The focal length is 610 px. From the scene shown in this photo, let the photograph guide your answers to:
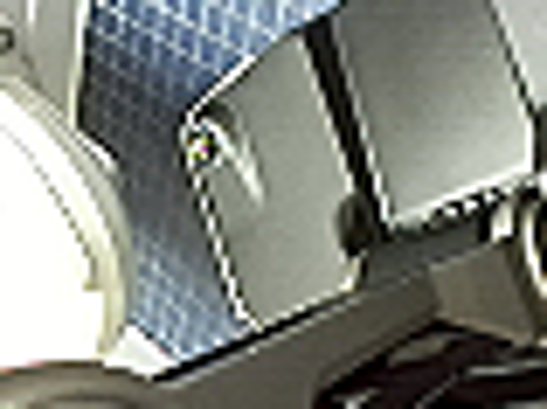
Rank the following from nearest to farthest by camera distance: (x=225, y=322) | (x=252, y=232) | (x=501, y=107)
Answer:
(x=501, y=107)
(x=252, y=232)
(x=225, y=322)

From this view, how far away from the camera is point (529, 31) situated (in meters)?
0.46

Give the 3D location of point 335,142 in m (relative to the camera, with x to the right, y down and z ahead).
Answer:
(0.065, -0.063, 0.620)

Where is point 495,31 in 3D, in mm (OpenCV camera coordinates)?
(191, -149, 514)

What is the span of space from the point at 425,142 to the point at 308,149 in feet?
0.42

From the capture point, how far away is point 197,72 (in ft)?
3.69

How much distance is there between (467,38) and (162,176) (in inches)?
32.45

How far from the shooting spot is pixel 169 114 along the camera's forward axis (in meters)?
1.20

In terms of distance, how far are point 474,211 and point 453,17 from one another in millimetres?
178

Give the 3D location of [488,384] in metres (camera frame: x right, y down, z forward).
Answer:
(0.199, 0.167, 0.532)

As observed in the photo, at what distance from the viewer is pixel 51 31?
1277mm

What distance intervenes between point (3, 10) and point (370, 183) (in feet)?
2.90

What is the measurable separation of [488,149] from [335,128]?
158 millimetres

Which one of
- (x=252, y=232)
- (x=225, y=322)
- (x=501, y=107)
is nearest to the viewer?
(x=501, y=107)

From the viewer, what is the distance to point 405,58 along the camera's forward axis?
0.58 metres

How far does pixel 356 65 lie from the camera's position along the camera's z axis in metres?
0.62

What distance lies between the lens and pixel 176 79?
116.4cm

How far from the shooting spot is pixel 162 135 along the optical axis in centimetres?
122.6

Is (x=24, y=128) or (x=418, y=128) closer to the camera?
(x=418, y=128)

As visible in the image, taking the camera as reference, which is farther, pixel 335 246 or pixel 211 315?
pixel 211 315

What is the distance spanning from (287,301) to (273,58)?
271mm

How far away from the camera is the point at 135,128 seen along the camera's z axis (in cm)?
127.7
